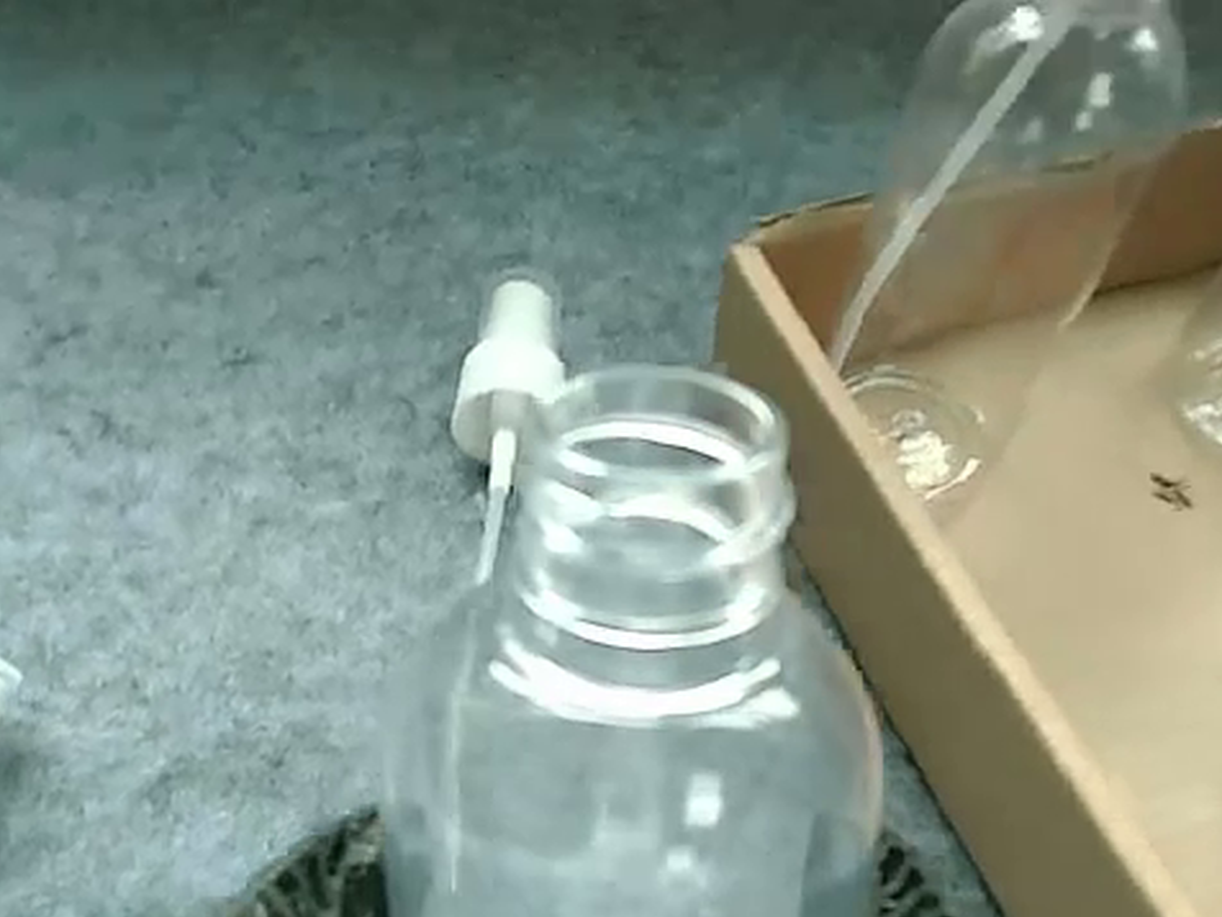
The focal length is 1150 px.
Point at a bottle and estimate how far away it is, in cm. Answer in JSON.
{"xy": [999, 235], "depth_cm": 19.4}
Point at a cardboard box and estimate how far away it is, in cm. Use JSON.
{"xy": [1112, 666], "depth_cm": 22.6}
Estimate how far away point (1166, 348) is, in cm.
27.3
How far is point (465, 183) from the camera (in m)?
0.297
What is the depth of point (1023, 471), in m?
0.251
